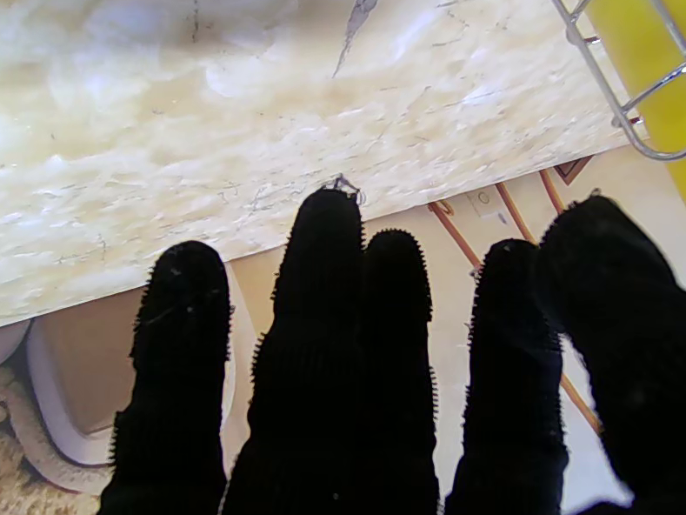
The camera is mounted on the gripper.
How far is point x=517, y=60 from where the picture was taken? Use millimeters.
~254 mm

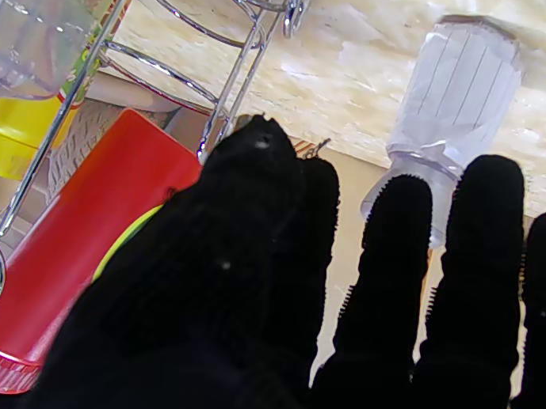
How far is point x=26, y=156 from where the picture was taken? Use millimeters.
~217 mm

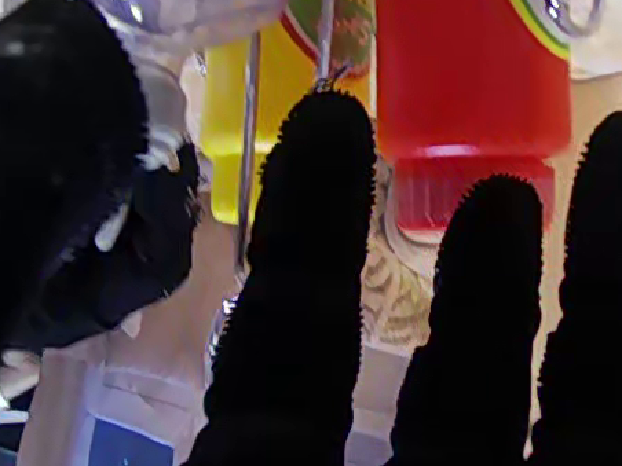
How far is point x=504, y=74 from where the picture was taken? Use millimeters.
~144 mm

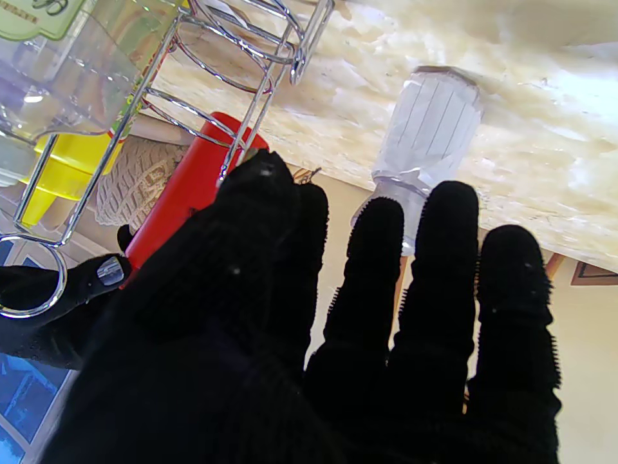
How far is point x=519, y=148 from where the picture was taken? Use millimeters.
~210 mm

